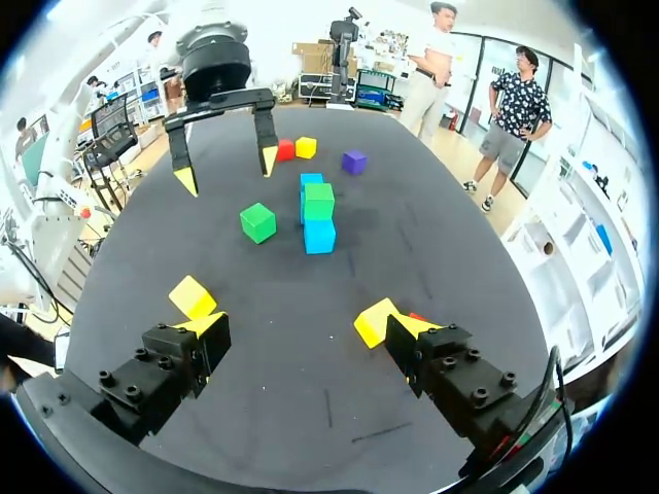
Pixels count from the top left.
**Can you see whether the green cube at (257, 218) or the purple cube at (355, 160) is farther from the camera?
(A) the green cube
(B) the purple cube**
(B)

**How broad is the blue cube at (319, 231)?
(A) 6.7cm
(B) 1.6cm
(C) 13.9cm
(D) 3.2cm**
(D)

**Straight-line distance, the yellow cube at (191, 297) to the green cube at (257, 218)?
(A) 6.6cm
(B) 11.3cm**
(B)

